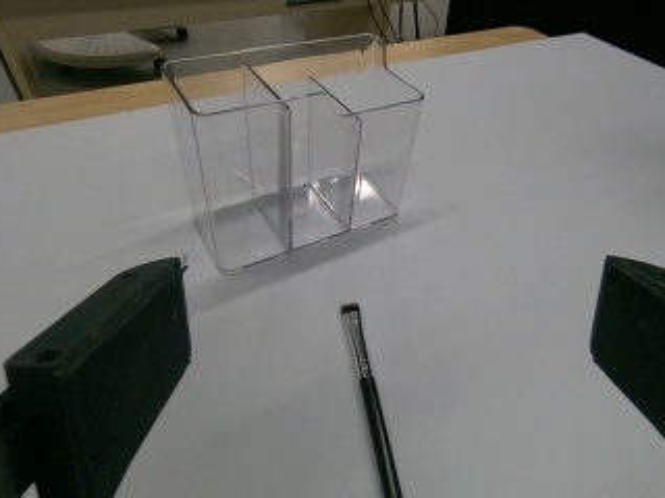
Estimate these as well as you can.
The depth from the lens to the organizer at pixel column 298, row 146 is 23 centimeters.
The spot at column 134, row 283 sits 8 centimeters from the camera.
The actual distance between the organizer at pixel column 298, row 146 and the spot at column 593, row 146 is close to 30 centimeters.
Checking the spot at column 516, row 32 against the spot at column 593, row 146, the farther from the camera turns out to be the spot at column 516, row 32.
